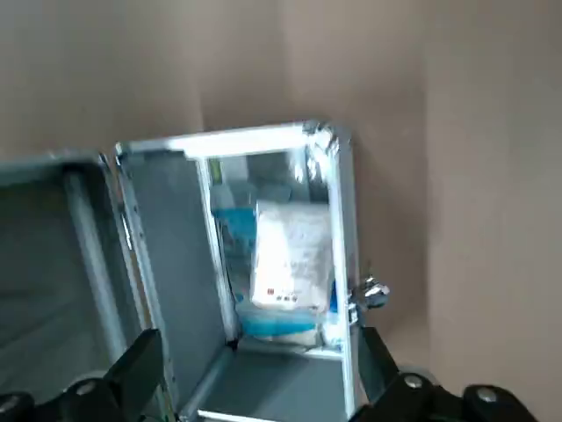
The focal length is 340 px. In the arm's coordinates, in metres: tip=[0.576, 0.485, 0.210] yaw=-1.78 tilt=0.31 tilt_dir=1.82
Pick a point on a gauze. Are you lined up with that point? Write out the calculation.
Gauze: at (291, 255)
Spot straight below the gripper: (319, 236)
Gap right in the picture ≈ -0.023 m
Gap up in the picture ≈ -0.016 m
Picture right, in the arm's axes = (cos(yaw), sin(yaw)) = (cos(-1.78), sin(-1.78)) = (-0.208, -0.978)
Picture up, in the arm's axes = (-sin(yaw), cos(yaw)) = (0.978, -0.208)
Move = gap right · picture right + gap up · picture up = -0.023 · (-0.208, -0.978) + (-0.016) · (0.978, -0.208) = (-0.011, 0.026) m
New position = tip + move = (0.576, 0.485) + (-0.011, 0.026) = (0.565, 0.511) m
Length of the move = √((-0.011)² + 0.026²) = 0.028 m
Lined up (within 0.02 m)? 0.028 ≥ 0.02, so no
